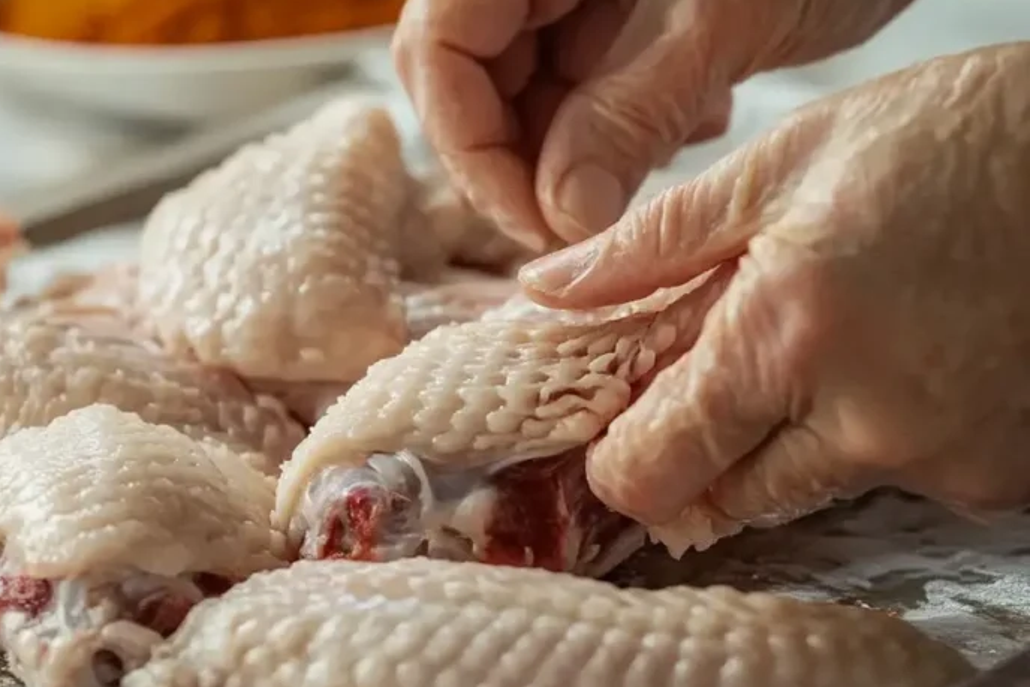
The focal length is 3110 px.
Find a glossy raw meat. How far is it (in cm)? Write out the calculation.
Pixel: (533, 675)
Opposite edges: (129, 675), (963, 675)
Size in pixels = 963 - 129 = 834 px
Actual size ≈ 10.0 cm
Distance from the camera = focal length × actual size / size in pixels = 3110 × 10.0 / 834 = 37.3 cm
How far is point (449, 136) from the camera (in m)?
0.460
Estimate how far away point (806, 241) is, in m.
0.374
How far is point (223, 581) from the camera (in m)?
0.401
